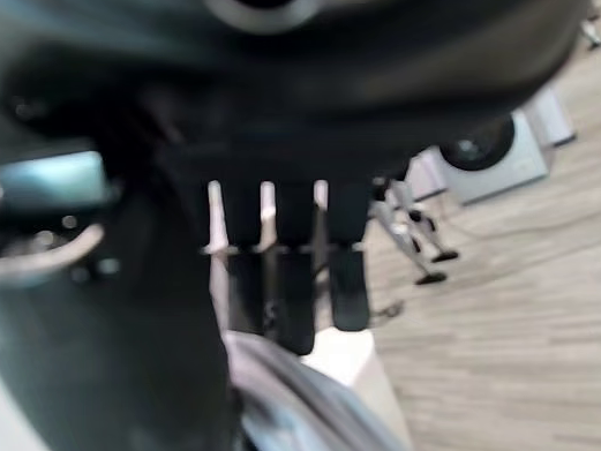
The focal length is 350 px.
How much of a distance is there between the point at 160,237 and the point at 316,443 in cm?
6.7

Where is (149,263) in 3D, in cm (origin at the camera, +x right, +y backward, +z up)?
(-2.9, -6.6, -0.7)

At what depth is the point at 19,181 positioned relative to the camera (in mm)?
64

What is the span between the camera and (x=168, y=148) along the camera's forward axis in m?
0.081

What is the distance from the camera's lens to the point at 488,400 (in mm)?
1040

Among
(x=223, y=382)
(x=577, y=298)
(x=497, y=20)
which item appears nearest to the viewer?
(x=497, y=20)

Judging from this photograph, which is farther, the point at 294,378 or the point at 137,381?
the point at 294,378

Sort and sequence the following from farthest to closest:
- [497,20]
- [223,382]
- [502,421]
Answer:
[502,421] → [223,382] → [497,20]

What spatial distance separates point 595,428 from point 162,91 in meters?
1.172

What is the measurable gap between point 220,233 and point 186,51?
6.6 centimetres

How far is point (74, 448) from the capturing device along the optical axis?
0.221 ft

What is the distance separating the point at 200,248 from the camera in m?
0.078

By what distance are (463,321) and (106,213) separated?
1.584 metres

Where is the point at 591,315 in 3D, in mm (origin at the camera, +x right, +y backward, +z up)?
(924, -1116, -288)

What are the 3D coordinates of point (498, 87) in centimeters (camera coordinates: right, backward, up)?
(3.8, -7.1, 2.6)

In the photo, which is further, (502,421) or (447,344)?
(447,344)

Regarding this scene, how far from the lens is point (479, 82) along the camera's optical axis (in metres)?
0.068

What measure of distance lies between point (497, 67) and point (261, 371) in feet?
0.286

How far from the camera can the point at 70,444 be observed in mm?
67

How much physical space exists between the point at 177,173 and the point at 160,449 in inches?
2.52

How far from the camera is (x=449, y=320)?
1481 millimetres

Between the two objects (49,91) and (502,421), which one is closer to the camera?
(49,91)

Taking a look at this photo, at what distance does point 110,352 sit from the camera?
0.206 ft
